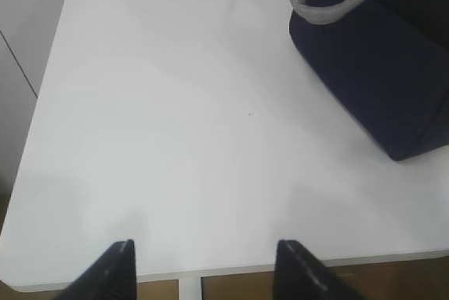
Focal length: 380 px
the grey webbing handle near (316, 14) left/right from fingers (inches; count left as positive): -3.6
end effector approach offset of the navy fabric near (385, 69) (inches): 9.8
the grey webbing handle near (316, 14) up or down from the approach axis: up
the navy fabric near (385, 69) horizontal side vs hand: right
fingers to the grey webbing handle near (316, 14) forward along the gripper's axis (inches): 9.6
